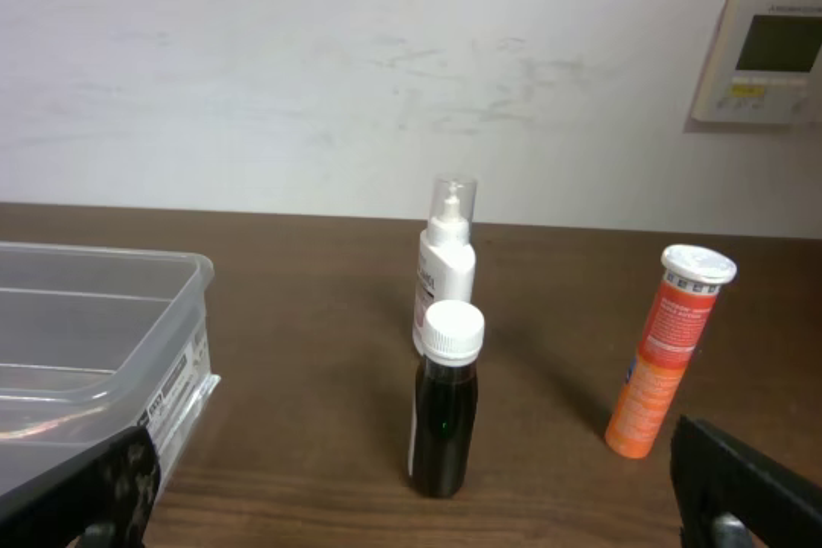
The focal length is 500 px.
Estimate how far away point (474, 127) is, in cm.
58.6
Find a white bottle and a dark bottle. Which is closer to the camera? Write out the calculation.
White bottle: at (448, 258), depth ≈ 33.7 cm
Dark bottle: at (445, 411), depth ≈ 24.7 cm
Depths: 24.7 < 33.7
Closer to the camera: dark bottle
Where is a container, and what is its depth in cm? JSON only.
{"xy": [61, 349], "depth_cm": 34.3}
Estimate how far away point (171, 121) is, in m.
0.582
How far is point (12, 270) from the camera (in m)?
0.314
